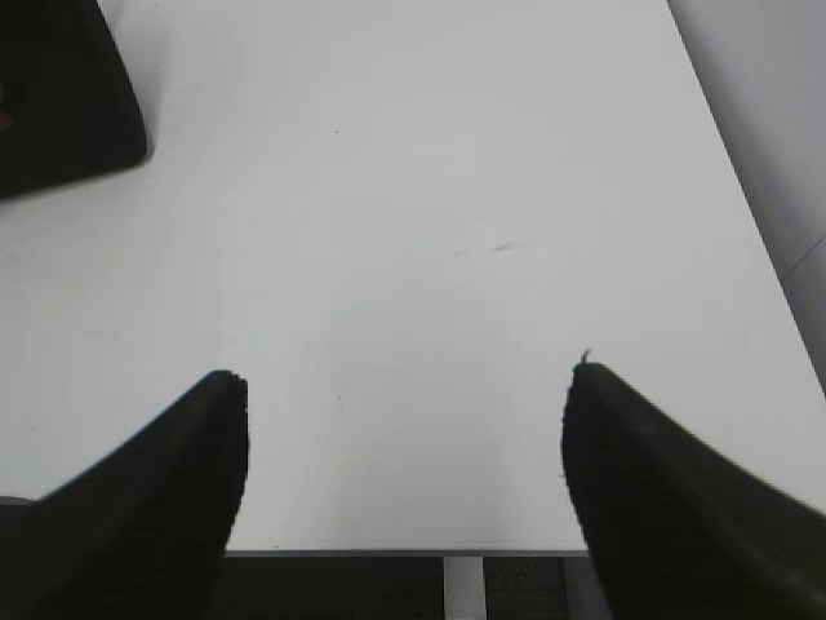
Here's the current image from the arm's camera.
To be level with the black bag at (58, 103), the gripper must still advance 11 in.
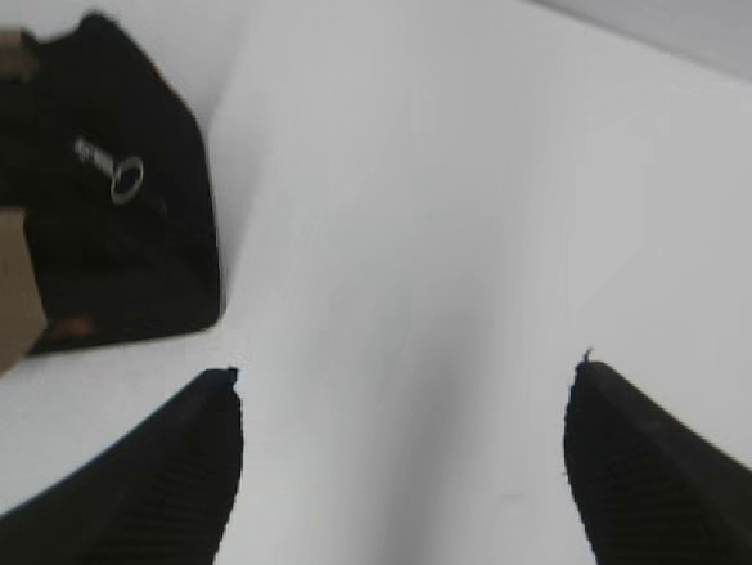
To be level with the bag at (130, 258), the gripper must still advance 10 in.
